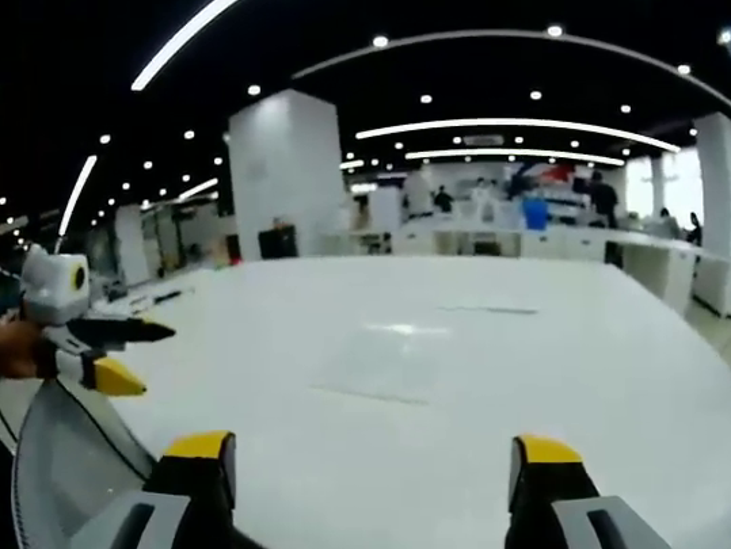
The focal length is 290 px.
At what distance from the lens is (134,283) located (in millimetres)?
4235

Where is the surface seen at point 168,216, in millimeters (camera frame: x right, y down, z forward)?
(-3925, -1258, 4701)

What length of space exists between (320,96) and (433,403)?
142.55 inches

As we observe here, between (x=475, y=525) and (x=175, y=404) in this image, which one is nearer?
(x=475, y=525)

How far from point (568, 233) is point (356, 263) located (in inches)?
80.31

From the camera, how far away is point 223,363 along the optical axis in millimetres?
463

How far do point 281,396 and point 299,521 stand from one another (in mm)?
205

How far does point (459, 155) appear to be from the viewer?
5.311 metres

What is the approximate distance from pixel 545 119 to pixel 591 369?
535.0 cm

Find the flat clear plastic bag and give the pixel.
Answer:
[381, 363]

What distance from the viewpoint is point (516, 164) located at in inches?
196.80

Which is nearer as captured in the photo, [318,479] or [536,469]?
[536,469]

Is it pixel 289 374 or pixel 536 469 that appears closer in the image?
pixel 536 469

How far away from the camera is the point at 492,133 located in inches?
195.67

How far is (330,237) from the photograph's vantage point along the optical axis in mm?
3170

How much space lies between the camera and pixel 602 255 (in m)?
1.900

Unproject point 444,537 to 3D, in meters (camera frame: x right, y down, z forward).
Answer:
(0.062, 0.204, 0.147)

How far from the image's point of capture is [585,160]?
4.531 meters
